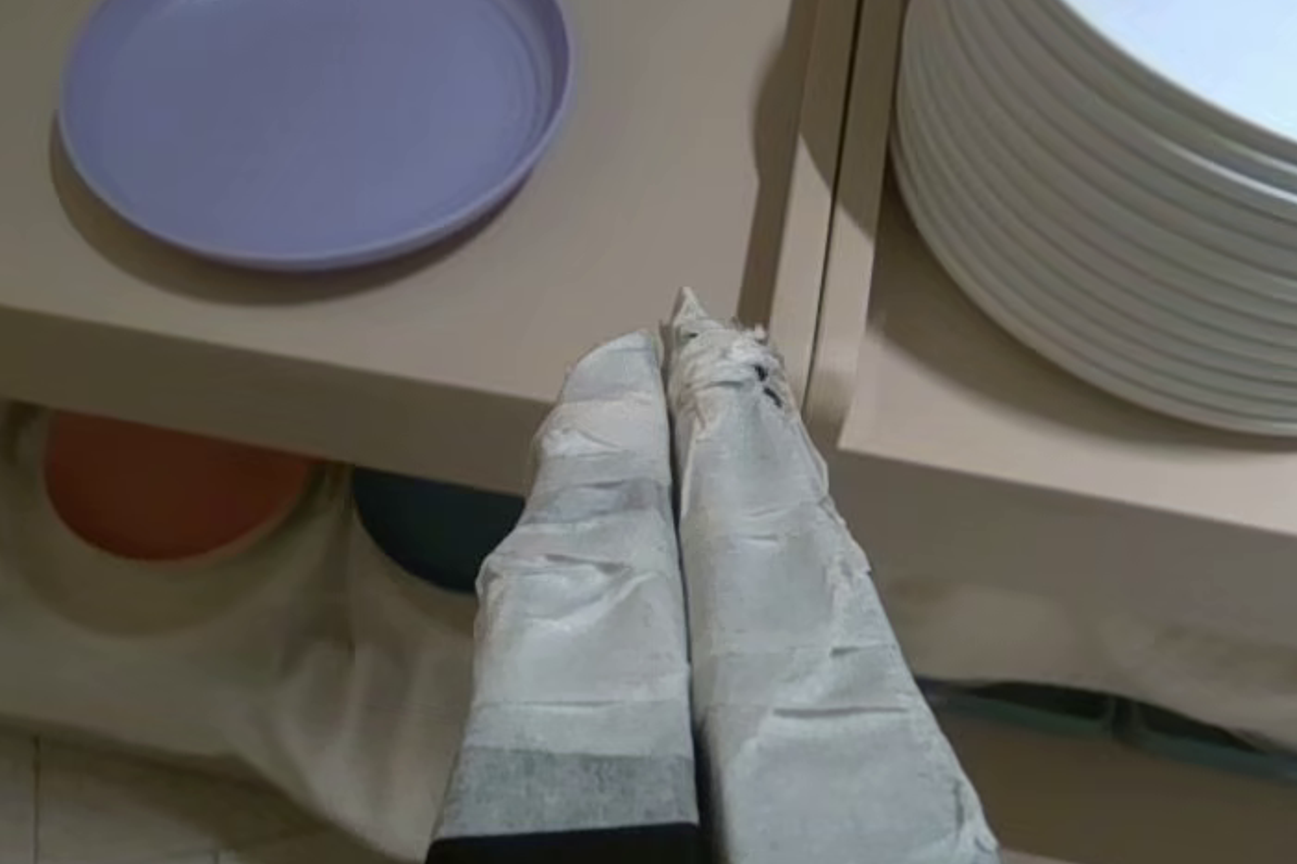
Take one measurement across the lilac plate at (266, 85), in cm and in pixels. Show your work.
Real span ≈ 19.0 cm
Opposite edges: (65, 85), (568, 85)
Span in the image = 568 − 65 = 503 px
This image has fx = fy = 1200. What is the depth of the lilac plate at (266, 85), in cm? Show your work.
Distance = focal length × real span ÷ span in the image = 1200 × 19.0 ÷ 503 = 45.3 cm
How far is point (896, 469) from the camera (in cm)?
39.8
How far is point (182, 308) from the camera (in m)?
0.42
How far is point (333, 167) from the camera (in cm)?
44.9
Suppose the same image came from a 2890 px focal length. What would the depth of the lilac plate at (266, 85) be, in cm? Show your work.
Distance = focal length × real span ÷ span in the image = 2890 × 19.0 ÷ 503 = 109.2 cm
